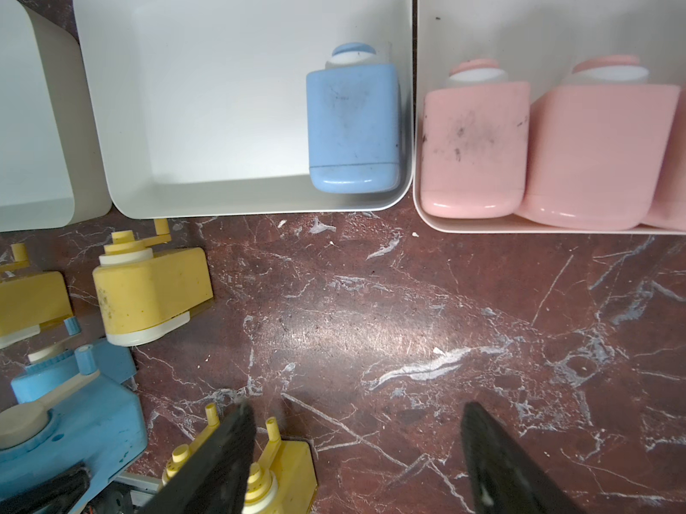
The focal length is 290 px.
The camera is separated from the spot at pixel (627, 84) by 12.5cm.
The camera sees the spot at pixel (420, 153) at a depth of 19.0cm.
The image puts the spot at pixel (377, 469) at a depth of 30.0cm.
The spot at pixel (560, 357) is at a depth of 23.0cm.
